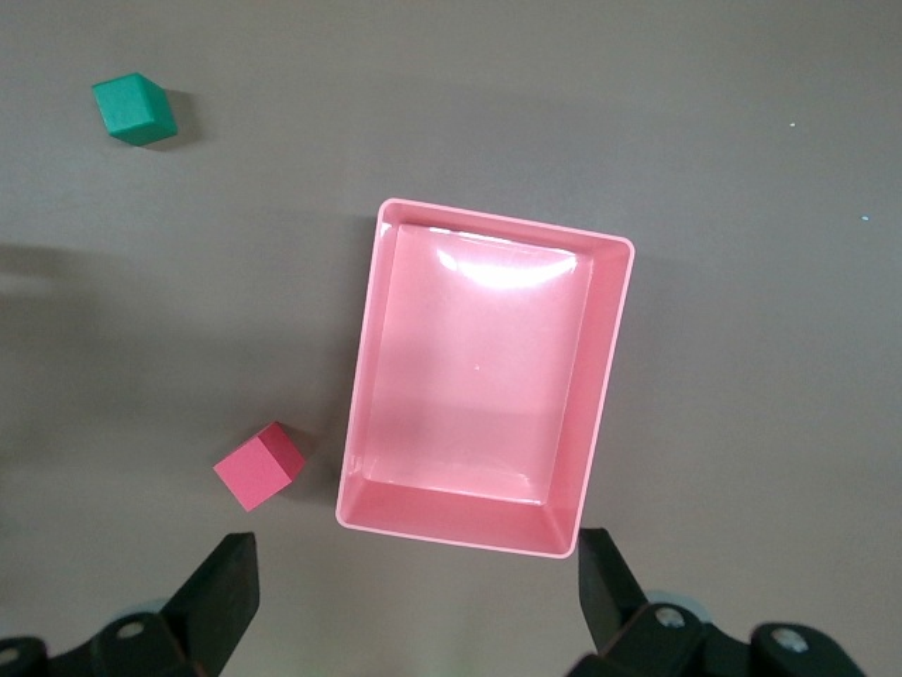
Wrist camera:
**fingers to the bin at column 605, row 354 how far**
39.5 centimetres

